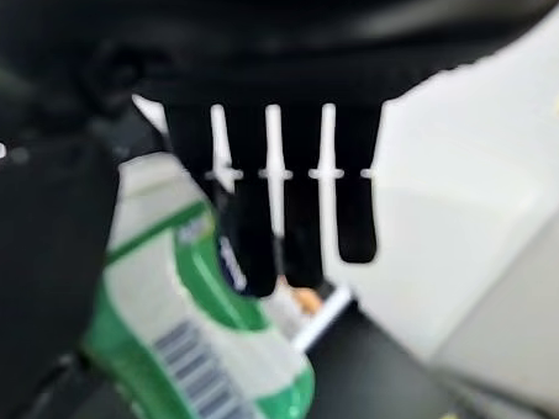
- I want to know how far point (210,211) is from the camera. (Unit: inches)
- 3.6 inches.
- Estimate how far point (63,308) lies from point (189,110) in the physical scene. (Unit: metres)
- 0.054 metres.
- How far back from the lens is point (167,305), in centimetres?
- 8.6 centimetres.
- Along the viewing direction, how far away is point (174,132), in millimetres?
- 98 millimetres.
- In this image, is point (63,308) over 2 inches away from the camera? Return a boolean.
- True
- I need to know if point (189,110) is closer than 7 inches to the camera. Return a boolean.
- True
